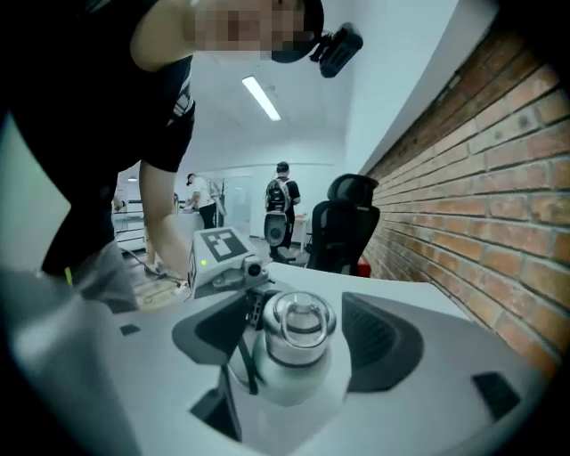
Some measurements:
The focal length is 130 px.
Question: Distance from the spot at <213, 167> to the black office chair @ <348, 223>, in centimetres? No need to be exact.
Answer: about 429 centimetres

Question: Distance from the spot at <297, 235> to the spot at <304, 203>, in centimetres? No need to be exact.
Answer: about 76 centimetres

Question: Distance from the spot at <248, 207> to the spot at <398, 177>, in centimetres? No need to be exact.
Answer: about 349 centimetres

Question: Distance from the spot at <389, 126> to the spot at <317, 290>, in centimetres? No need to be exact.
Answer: about 80 centimetres

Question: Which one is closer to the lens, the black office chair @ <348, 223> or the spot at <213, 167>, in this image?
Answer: the black office chair @ <348, 223>

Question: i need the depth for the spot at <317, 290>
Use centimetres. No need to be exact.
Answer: about 32 centimetres

